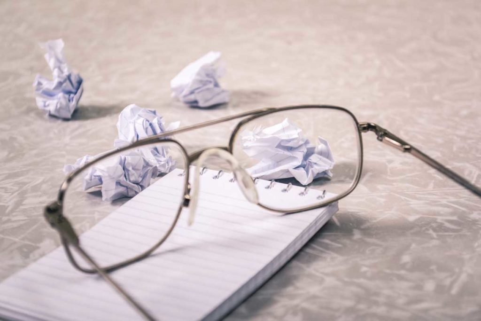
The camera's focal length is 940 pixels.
From this vantage point, how far off is the spiral binding seen at (267, 187)?
Answer:
16.5 inches
Which is nearest the camera out of the eyeglass nose bridge seen at (236, 172) and the spot at pixel (422, 180)?
Answer:
the eyeglass nose bridge seen at (236, 172)
what is distance of the eyeglass hinge seen at (385, 136) to the camera
Answer:
16.0 inches
How far is the eyeglass rim seen at (187, 175) from where the picture was taken?
Answer:
15.1 inches
Distance to the spot at pixel (458, 137) exceeds distance to the spot at pixel (397, 194) by how much?
Answer:
2.6 inches
Is the spot at pixel (133, 167) in excess of 7.9 inches from the lens? Reply YES or NO.
Answer:
YES
